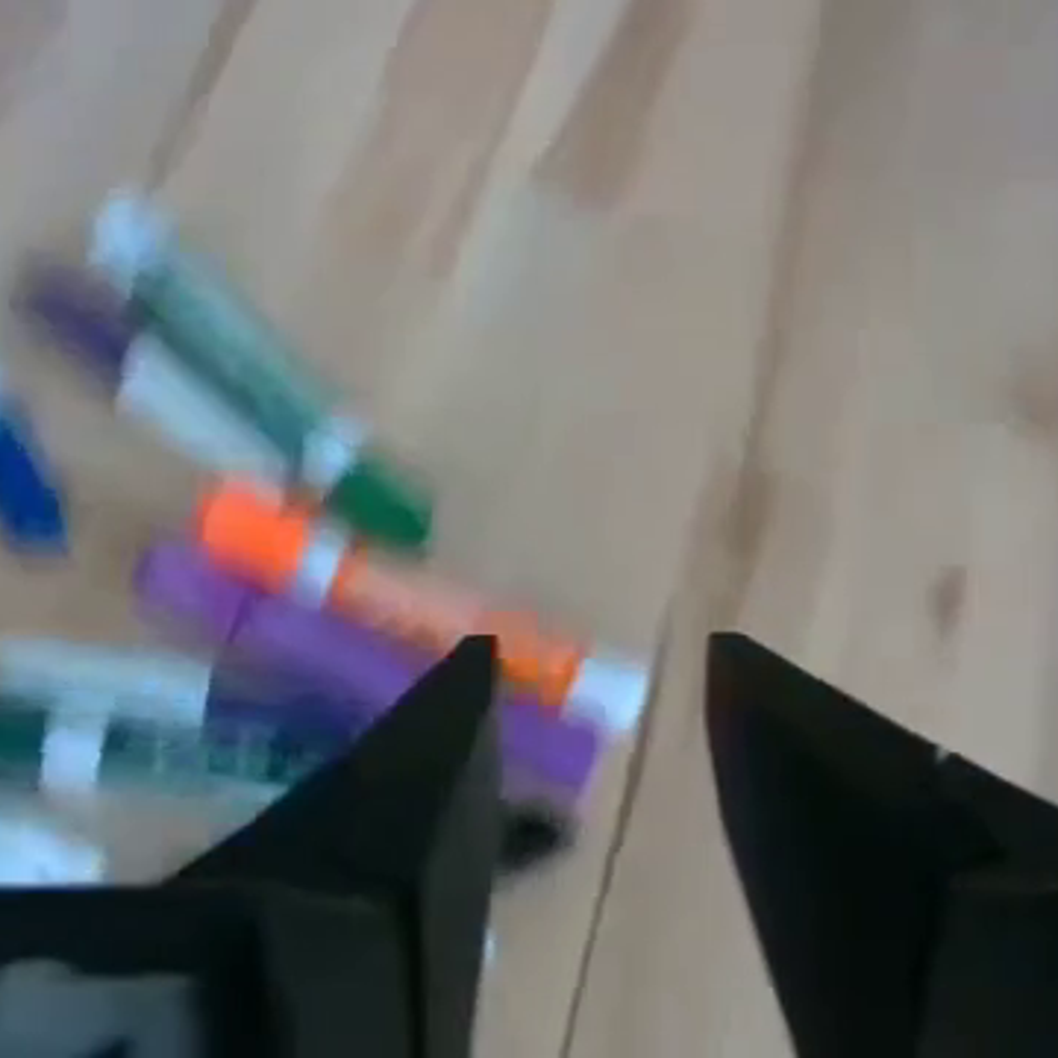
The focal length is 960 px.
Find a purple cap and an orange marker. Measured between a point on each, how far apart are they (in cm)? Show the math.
Purple cap: pixel (72, 304), depth ≈ 25.1 cm
Orange marker: pixel (265, 542), depth ≈ 23.3 cm
Gap in the image plane ≈ 8.4 cm
Depth gap = 25.1 - 23.3 = 1.8 cm
Distance = sqrt(gap in the image plane^2 + depth gap^2) = sqrt(8.4^2 + 1.8^2) = 8.6 cm
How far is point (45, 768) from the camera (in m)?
0.209
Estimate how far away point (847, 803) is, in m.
0.070
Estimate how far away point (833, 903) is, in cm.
7.4
